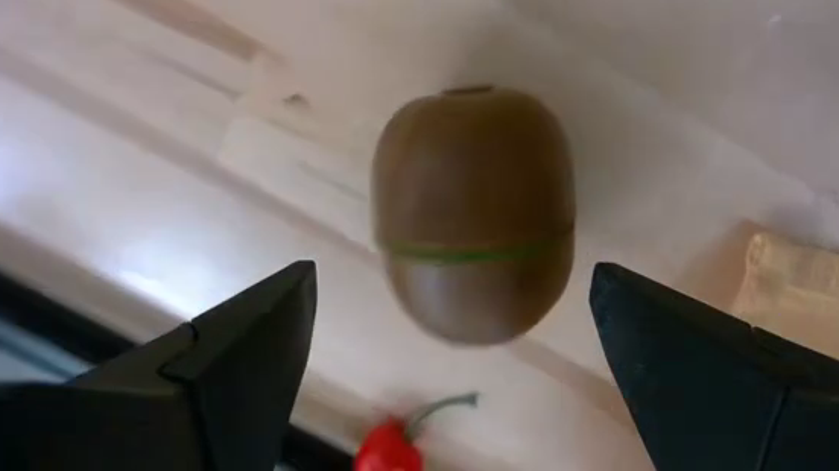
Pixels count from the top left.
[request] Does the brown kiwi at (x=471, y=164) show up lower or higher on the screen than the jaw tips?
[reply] higher
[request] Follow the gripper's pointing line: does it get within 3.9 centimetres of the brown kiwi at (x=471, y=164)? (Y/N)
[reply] Y
